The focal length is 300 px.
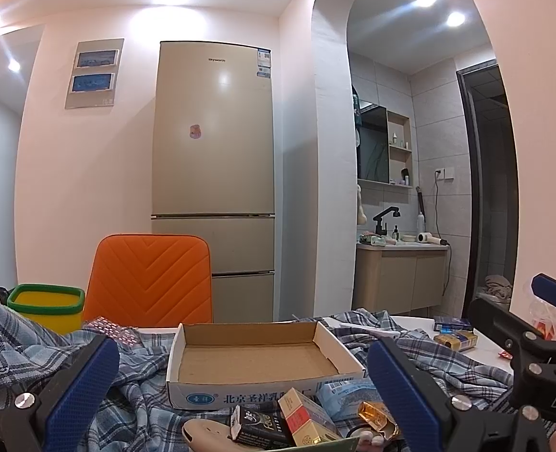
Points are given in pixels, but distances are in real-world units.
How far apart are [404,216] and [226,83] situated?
66.24 inches

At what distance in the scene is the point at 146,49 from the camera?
1.507 meters

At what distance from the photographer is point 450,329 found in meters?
0.528

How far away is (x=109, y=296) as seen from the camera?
694 mm

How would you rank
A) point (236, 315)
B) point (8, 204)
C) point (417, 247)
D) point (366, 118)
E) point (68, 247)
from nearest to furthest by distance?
point (236, 315), point (68, 247), point (417, 247), point (366, 118), point (8, 204)

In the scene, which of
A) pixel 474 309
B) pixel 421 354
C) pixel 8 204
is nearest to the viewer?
pixel 474 309

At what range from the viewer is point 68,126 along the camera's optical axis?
1.360 meters

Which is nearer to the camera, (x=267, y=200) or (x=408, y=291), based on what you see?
(x=267, y=200)

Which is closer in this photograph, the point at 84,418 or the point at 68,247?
the point at 84,418

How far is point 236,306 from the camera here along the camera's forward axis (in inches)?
48.42

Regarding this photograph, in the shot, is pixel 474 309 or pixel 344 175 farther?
pixel 344 175

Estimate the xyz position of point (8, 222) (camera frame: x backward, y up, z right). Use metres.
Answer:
(-2.272, 0.131, -2.980)

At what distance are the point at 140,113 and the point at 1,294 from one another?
2.238 meters

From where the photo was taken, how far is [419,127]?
7.360 ft

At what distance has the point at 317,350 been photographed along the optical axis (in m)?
0.466

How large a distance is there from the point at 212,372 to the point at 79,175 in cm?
154.9

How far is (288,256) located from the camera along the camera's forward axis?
178.5 cm

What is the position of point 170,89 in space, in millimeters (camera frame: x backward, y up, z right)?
(-1109, 598, -438)

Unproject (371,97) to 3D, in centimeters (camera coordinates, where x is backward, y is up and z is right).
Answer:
(-211.9, 102.4, 76.7)

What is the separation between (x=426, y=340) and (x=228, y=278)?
92.3 cm

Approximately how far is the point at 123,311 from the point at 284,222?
1250mm

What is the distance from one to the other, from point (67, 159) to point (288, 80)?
1437 mm

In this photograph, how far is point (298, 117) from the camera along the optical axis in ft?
5.401
